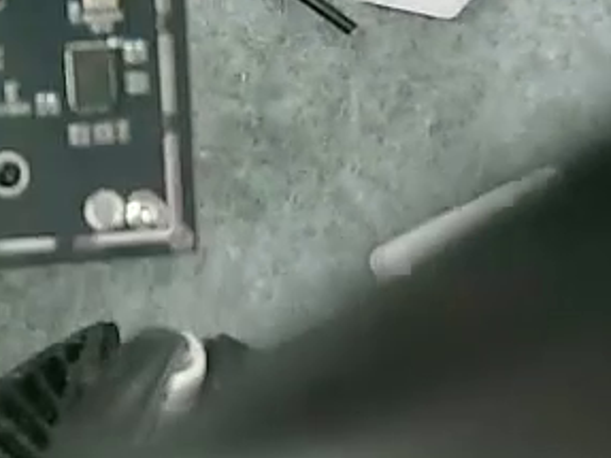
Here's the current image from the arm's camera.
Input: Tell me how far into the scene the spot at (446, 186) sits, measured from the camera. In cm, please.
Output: 25.1 cm from the camera.
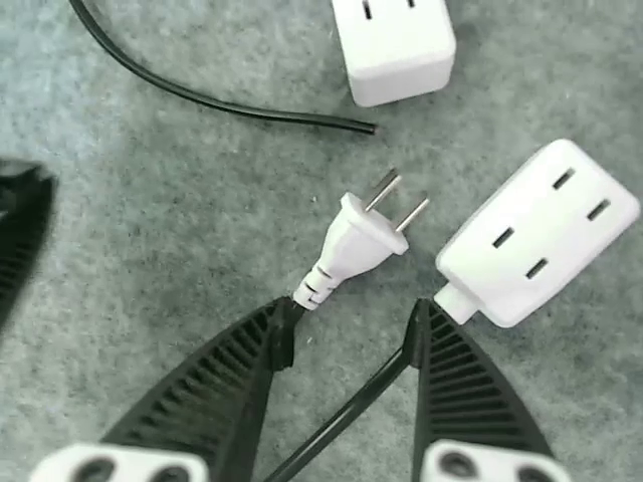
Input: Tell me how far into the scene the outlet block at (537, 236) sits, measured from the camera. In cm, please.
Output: 13.3 cm from the camera.
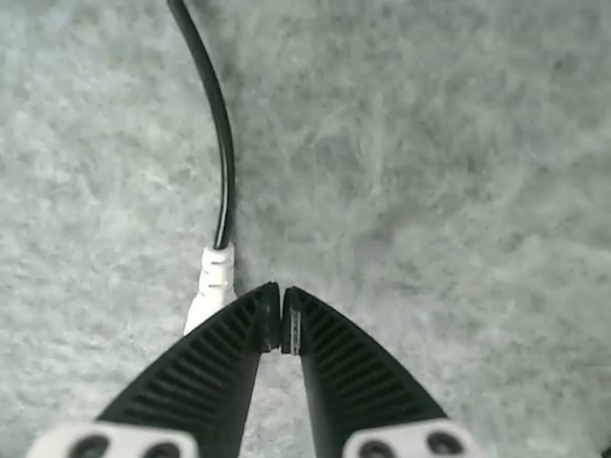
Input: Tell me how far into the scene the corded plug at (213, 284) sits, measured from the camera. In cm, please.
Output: 13.6 cm from the camera.
